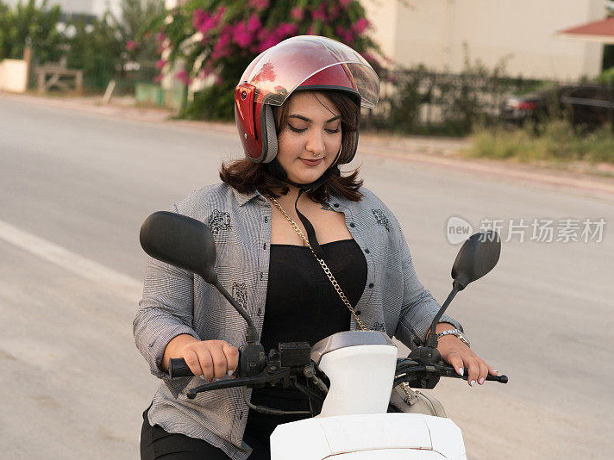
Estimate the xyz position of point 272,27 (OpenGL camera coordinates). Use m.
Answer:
(-0.79, 4.57, -23.18)

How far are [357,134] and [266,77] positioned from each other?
363 millimetres

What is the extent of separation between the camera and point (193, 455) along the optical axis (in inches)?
98.9

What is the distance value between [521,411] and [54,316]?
2.96m

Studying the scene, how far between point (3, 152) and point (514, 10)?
19.2m

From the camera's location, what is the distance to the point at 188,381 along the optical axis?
8.68 feet

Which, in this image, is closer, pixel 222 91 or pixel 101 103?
pixel 222 91

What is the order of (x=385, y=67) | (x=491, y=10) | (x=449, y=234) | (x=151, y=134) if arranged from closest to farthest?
(x=449, y=234) < (x=151, y=134) < (x=385, y=67) < (x=491, y=10)

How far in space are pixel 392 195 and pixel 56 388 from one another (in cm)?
816

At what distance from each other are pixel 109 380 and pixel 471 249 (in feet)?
10.7

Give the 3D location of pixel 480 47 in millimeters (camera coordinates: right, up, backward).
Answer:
(4965, 5212, -29522)

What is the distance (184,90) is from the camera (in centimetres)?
2883

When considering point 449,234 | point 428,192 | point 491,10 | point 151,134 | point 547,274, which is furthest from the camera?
point 491,10

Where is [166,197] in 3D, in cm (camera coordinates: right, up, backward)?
(-155, 36, -1136)

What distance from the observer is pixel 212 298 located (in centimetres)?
271

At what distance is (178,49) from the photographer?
25194mm

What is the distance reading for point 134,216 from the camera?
1003 centimetres

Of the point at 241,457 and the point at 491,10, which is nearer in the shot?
the point at 241,457

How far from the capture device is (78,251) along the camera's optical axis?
8.27 m

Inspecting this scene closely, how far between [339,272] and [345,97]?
0.47 metres

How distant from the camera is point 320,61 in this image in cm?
260

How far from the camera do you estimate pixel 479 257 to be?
245 centimetres

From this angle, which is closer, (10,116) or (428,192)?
(428,192)
